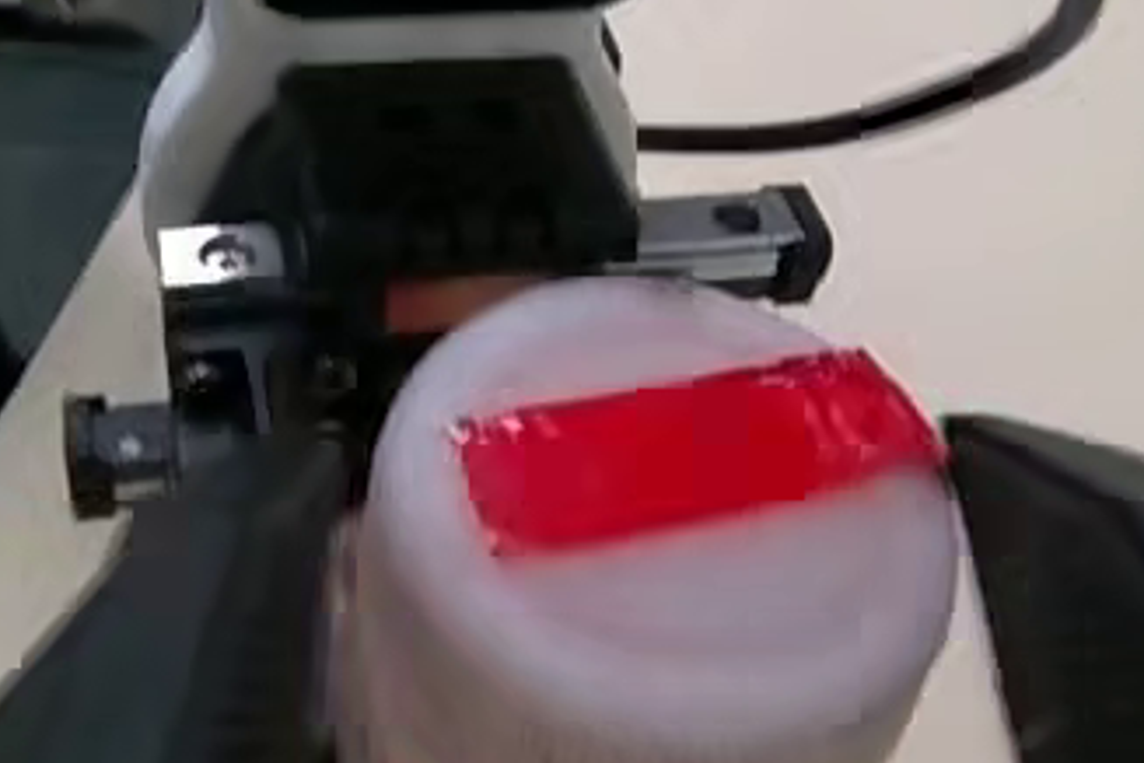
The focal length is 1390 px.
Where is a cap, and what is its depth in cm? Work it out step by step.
Location: (652, 491)
Edges: (371, 484), (911, 709)
Span in pixels = √((911 − 371)² + (709 − 484)²) = 585 px
True span ≈ 4.0 cm
Depth = focal length × true span ÷ span in pixels = 1390 × 4.0 ÷ 585 = 9.5 cm
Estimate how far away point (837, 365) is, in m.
0.104
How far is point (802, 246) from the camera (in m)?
0.168
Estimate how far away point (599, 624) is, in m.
0.090
